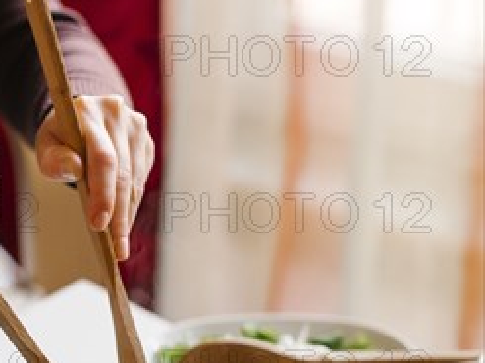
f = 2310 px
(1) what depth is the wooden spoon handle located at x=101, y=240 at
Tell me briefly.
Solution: The wooden spoon handle located at x=101, y=240 lies at roughly 167 centimeters from the camera.
